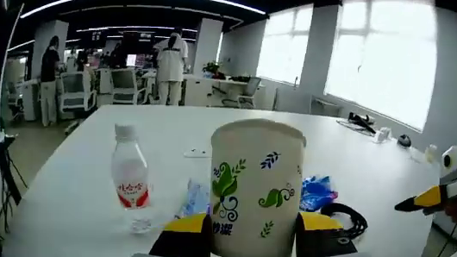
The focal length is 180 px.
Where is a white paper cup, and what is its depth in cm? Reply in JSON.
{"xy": [258, 153], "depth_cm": 9.3}
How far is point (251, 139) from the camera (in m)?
0.095
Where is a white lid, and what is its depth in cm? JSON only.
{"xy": [123, 131], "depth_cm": 17.2}
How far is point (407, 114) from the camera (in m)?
1.677
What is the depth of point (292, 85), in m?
3.604
